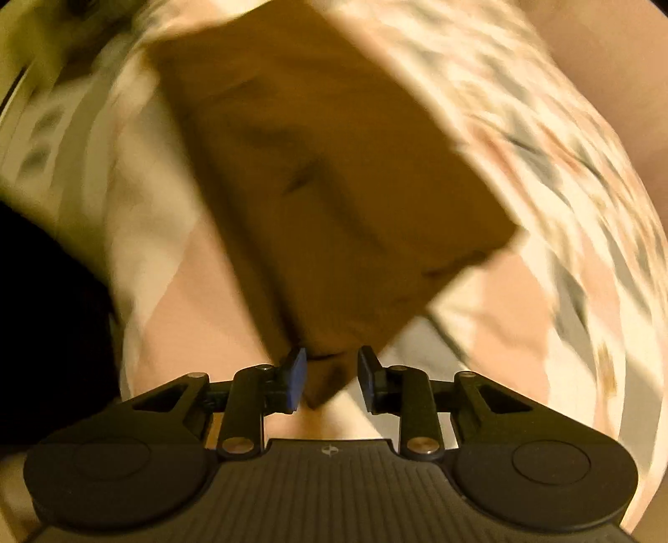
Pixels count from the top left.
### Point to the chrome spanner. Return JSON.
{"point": null}

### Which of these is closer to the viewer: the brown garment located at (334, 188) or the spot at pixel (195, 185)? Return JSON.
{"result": "spot at pixel (195, 185)"}

